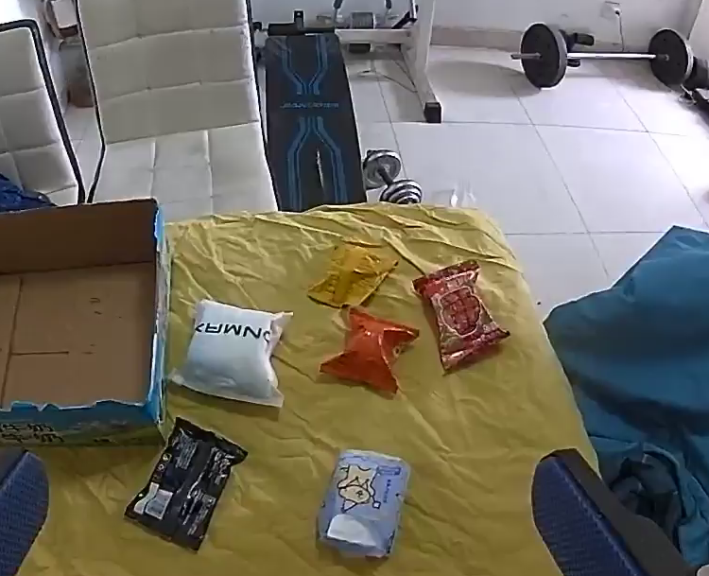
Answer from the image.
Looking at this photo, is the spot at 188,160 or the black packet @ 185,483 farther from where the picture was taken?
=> Of the spot at 188,160 and the black packet @ 185,483, the one sitting further away is the spot at 188,160.
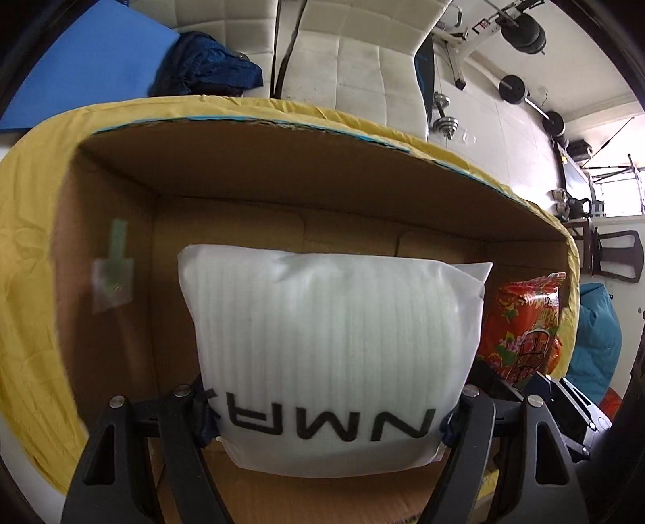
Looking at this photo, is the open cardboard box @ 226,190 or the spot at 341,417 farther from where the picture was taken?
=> Of the open cardboard box @ 226,190 and the spot at 341,417, the one sitting further away is the open cardboard box @ 226,190.
